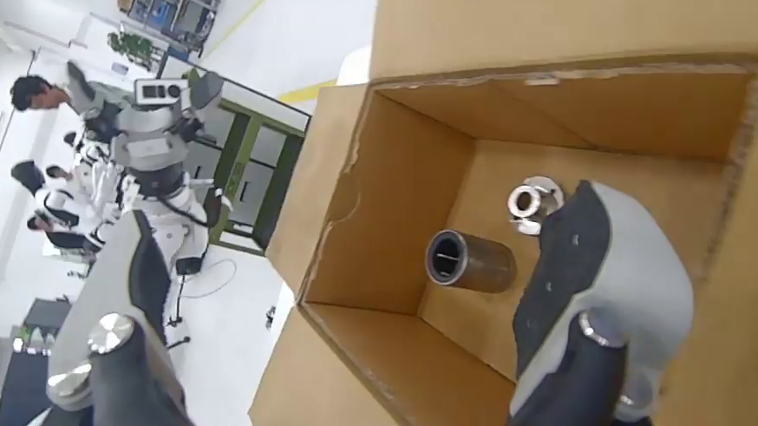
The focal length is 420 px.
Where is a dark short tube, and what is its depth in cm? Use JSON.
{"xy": [464, 262], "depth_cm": 36.4}
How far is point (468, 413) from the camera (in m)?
0.29
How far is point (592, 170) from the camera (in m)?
0.35
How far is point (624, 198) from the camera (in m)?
0.09
